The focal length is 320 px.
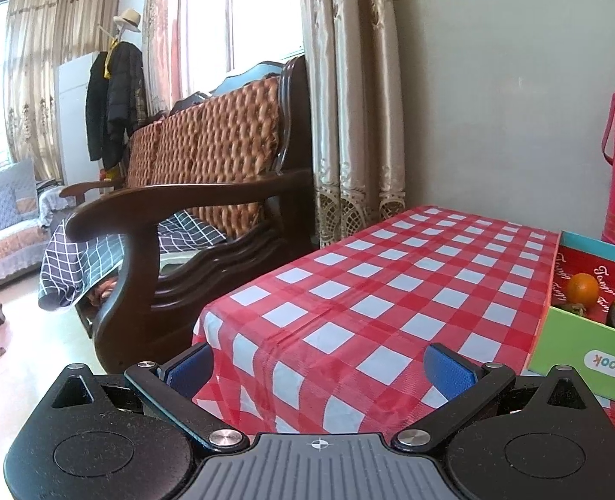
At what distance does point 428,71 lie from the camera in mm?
617

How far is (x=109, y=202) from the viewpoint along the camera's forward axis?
0.46 metres

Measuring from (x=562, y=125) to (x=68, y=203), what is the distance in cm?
236.7

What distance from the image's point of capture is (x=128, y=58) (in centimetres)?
161.7

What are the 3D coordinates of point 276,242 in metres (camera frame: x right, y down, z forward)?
(-0.078, -0.018, 0.802)

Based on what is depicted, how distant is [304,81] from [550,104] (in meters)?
0.58

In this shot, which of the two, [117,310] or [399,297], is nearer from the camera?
[399,297]

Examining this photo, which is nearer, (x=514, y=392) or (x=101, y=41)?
(x=514, y=392)

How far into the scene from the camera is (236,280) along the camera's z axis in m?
0.72

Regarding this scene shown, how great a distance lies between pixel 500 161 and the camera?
0.57 m

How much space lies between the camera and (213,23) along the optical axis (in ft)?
4.16

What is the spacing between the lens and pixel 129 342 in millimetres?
548

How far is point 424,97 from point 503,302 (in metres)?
0.55

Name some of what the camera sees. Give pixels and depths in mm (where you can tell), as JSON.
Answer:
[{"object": "box", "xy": [595, 353]}, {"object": "dark wooden armchair", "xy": [178, 229]}, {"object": "orange", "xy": [582, 288], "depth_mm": 239}]

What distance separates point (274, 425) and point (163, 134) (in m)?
1.50

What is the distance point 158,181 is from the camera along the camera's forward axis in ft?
4.51

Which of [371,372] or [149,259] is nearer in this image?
[371,372]

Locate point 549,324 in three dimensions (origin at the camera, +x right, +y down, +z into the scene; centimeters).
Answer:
(16.8, 5.0, 17.2)
